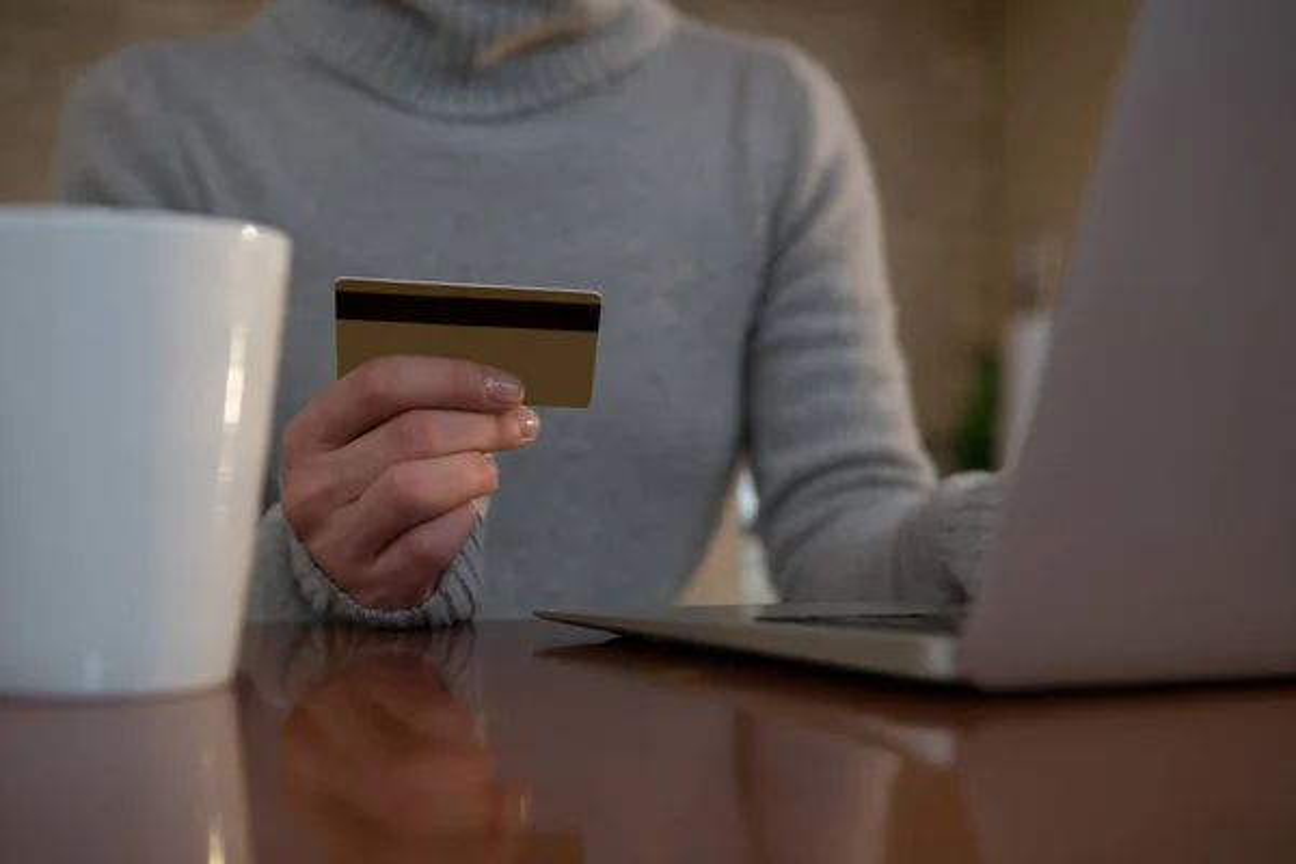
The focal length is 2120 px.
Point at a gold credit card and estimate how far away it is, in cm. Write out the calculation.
Pixel: (478, 331)
Edge pixels: (338, 309), (597, 348)
Size in pixels = √((597 − 338)² + (348 − 309)²) = 262 px
Physical size ≈ 8.7 cm
Depth = focal length × physical size ÷ size in pixels = 2120 × 8.7 ÷ 262 = 70.4 cm
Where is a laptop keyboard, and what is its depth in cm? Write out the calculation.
Pixel: (880, 621)
Edge pixels: (757, 621), (964, 621)
Size in pixels = 964 − 757 = 207 px
Physical size ≈ 7.0 cm
Depth = focal length × physical size ÷ size in pixels = 2120 × 7.0 ÷ 207 = 71.7 cm
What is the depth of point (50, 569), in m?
0.583
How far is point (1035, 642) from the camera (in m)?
0.582
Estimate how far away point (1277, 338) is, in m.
0.557
